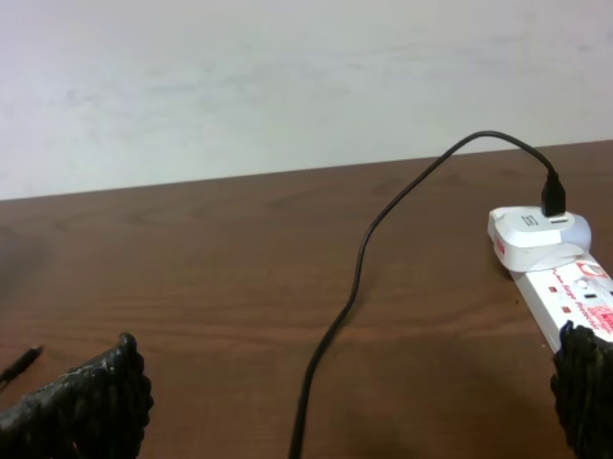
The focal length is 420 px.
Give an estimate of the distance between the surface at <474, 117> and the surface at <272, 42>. 0.290 metres.
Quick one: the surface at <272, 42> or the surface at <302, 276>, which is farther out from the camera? The surface at <272, 42>.
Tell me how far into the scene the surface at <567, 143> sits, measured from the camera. 0.561 metres.
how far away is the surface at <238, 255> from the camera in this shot 0.454 metres.
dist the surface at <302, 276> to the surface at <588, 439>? 0.332 metres.
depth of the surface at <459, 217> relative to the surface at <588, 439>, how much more 0.364 metres.
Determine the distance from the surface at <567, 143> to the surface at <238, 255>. 0.484 metres.
